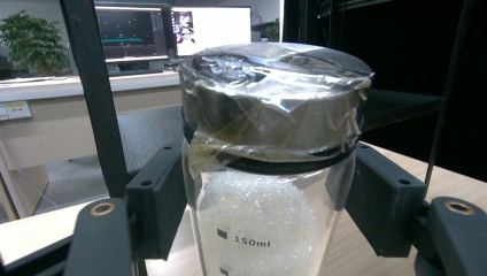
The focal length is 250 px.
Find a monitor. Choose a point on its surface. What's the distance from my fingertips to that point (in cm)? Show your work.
Where the fingertips would meet: at (264, 154), depth ≈ 11.4 cm
Monitor: at (208, 27), depth ≈ 162.4 cm
Ahead = object depth - fingertip depth = 162.4 - 11.4 = 151.0 cm
Right of the fingertips ≈ -23.8 cm
Down from the fingertips ≈ -73.3 cm
Straight-line distance = √(ahead² + right² + down²) = √(151.0² + (-23.8)² + (-73.3)²) = 169.5 cm
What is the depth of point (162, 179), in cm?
7.3
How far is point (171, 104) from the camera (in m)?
1.363
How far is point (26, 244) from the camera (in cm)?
30.7
